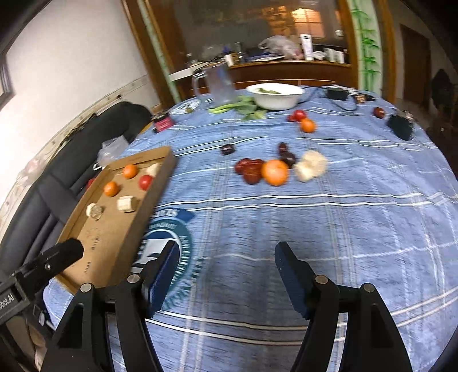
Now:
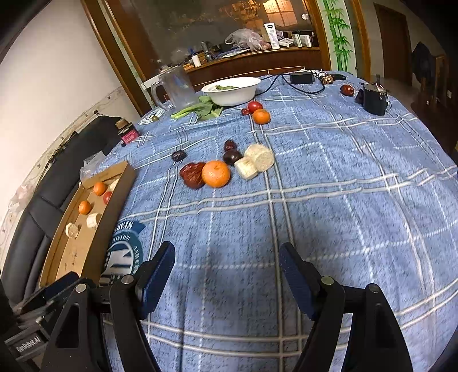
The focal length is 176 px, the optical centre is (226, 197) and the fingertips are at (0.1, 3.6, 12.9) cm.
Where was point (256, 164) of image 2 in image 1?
[314, 169]
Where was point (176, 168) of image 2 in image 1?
[225, 161]
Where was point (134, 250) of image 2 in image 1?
[182, 240]
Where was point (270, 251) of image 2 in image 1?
[330, 247]
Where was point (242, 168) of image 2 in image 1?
[302, 171]
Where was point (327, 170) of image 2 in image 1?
[369, 183]
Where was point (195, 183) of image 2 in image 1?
[255, 178]
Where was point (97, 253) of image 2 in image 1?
[133, 239]
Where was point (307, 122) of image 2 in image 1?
[348, 137]
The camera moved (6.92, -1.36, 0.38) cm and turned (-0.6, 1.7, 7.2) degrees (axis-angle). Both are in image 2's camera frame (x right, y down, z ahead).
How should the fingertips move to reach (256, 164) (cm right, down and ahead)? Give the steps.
Match in image 1: (314, 169)
Lens distortion: too large to triangulate
Depth: about 21.2 cm
Right of the camera: about 3.7 cm
Down from the camera: about -4.1 cm
Offset = (right, down, depth) - fingertips = (3.7, -4.1, 21.2) - (0.1, 3.6, 12.9) = (3.6, -7.7, 8.3) cm
Between the fingers? no
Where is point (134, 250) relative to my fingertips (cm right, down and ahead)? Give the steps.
Match in image 1: (182, 240)
Lens distortion: too large to triangulate
Depth: about 20.8 cm
Right of the camera: about -12.4 cm
Down from the camera: about 7.2 cm
Offset = (right, down, depth) - fingertips = (-12.4, 7.2, 20.8) - (0.1, 3.6, 12.9) = (-12.5, 3.6, 7.9) cm
Between the fingers? no
